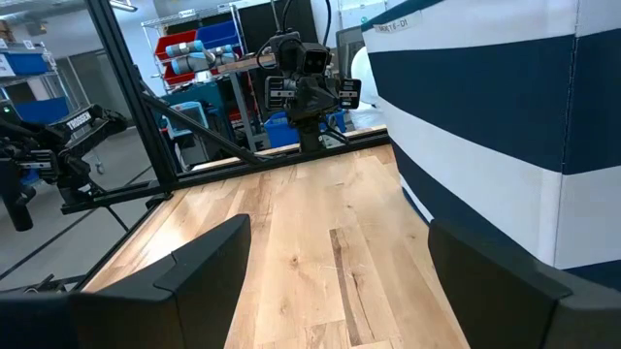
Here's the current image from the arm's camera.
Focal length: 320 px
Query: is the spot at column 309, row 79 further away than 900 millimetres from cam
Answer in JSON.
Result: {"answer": false}
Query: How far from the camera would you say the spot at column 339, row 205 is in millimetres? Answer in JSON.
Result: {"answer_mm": 523}
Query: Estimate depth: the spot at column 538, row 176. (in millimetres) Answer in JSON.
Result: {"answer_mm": 173}
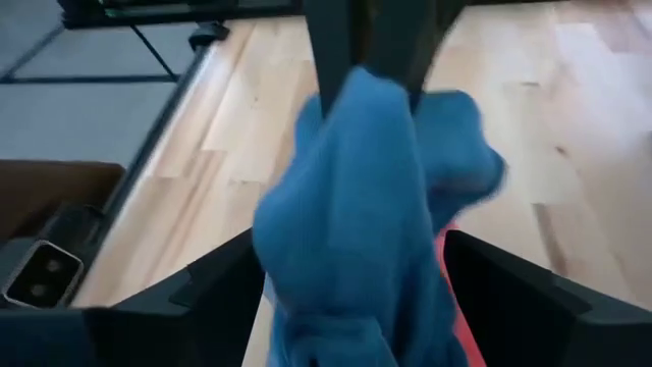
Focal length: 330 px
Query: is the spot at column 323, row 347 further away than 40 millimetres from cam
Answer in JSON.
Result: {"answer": true}
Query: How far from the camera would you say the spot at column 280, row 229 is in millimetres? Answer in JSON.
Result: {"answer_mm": 71}
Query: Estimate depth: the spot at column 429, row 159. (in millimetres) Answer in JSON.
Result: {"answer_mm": 83}
